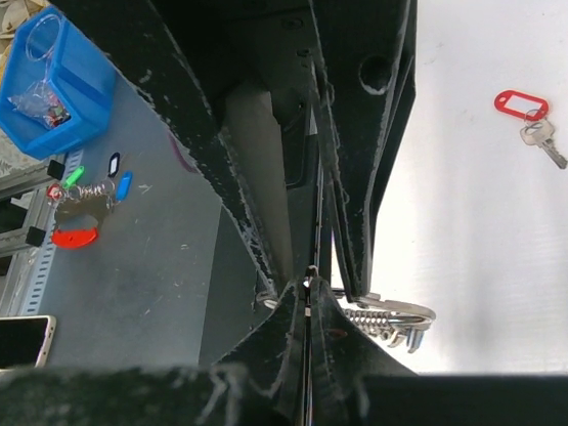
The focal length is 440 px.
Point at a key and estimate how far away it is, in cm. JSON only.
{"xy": [536, 135], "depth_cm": 37.8}
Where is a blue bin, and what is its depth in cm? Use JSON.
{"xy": [57, 54], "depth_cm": 67.0}
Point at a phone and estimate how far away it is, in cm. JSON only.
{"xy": [14, 348], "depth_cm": 62.3}
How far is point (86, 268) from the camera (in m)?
0.63
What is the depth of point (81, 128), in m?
0.70
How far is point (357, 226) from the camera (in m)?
0.13
